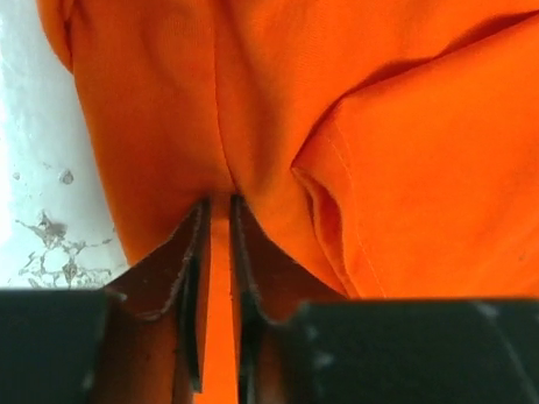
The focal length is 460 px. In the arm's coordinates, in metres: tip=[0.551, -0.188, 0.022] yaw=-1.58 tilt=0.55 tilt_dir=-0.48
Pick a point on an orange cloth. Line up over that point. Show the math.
Orange cloth: pixel (331, 48)
Going straight down, the gripper lands at: (218, 206)
Error right in the picture ≈ 0.033 m
Error up in the picture ≈ 0.050 m
Picture right, in the arm's axes = (cos(yaw), sin(yaw)) = (cos(-1.58), sin(-1.58)) = (-0.009, -1.000)
Picture up, in the arm's axes = (-sin(yaw), cos(yaw)) = (1.000, -0.009)
Move = error right * picture right + error up * picture up = 0.033 * (-0.009, -1.000) + 0.050 * (1.000, -0.009) = (0.050, -0.033) m
Target = tip + move = (0.551, -0.188) + (0.050, -0.033) = (0.601, -0.221) m
Distance to move = sqrt(0.050^2 + (-0.033)^2) = 0.060 m
Lined up before moving (within 0.02 m)? 0.060 >= 0.02, so no
